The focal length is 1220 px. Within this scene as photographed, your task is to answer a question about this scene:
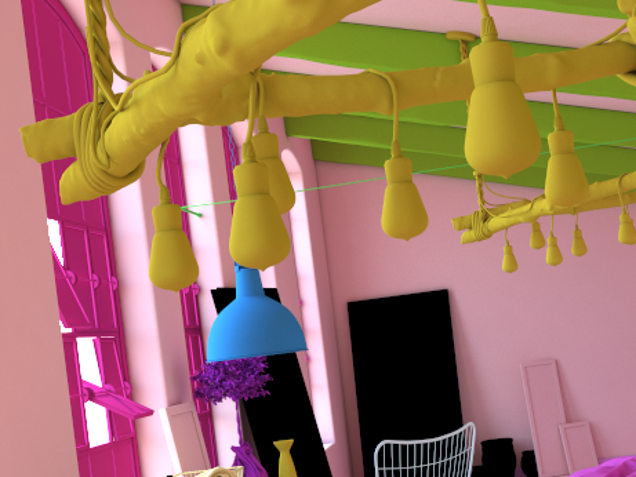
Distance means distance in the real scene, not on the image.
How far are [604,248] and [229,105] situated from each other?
11414 millimetres

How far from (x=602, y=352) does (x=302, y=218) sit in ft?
12.0

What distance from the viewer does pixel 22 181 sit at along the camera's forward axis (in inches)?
202

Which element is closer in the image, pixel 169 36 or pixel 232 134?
pixel 169 36

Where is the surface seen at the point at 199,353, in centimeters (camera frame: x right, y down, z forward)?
(-82, 80, 848)

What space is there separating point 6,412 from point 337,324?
9.40 meters

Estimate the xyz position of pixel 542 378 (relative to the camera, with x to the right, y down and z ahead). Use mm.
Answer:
(2493, 1548, 13401)

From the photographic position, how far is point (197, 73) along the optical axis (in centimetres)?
205

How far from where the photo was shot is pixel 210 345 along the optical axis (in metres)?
6.15

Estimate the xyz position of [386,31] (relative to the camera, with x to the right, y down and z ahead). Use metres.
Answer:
(0.46, -1.37, 8.26)

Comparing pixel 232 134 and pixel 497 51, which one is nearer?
pixel 497 51

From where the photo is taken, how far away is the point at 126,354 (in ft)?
22.4

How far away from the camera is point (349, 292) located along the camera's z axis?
13.9 m

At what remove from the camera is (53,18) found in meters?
6.52

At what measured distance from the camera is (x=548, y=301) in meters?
13.6

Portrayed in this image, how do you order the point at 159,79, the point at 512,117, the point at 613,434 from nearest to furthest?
the point at 512,117
the point at 159,79
the point at 613,434

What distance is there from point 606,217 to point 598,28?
20.7 ft

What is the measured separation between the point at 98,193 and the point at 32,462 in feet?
7.81

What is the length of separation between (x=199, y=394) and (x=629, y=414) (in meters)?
7.58

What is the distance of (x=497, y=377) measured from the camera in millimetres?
13584

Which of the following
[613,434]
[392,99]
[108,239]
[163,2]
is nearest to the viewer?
[392,99]

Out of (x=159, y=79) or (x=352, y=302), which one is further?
(x=352, y=302)

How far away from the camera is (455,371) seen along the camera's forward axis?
13.4 m
